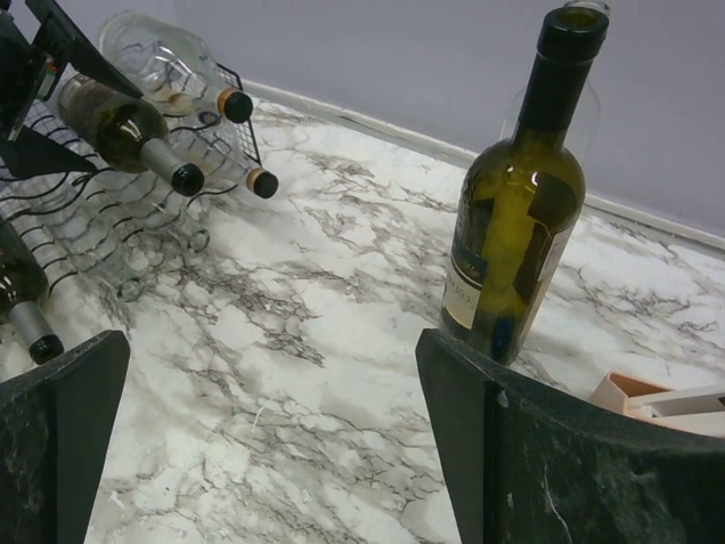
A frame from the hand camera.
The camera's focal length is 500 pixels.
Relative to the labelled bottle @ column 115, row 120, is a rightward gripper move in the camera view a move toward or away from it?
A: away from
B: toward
A

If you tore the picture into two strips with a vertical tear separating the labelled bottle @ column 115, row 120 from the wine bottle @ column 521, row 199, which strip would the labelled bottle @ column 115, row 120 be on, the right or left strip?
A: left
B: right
A

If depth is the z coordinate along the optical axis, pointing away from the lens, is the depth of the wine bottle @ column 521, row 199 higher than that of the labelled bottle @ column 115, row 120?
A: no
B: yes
A

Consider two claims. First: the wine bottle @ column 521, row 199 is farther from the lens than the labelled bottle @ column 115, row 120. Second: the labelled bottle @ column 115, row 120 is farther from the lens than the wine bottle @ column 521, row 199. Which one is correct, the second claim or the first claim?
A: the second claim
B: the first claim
A

